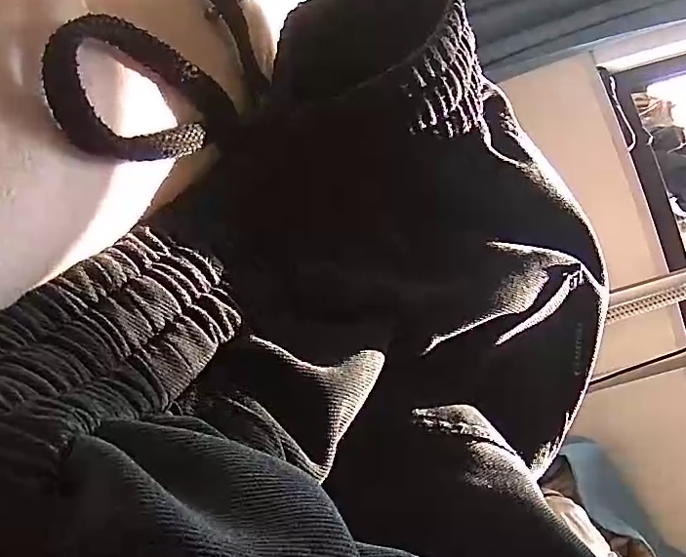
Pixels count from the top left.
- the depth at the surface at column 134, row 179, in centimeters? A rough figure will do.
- About 21 cm
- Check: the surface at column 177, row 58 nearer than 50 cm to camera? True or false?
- True
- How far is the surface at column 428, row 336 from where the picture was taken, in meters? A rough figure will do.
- About 0.28 m
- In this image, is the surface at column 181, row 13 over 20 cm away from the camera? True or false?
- True
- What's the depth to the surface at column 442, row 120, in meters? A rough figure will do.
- About 0.29 m
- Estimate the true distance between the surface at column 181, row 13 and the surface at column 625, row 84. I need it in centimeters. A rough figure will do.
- About 172 cm
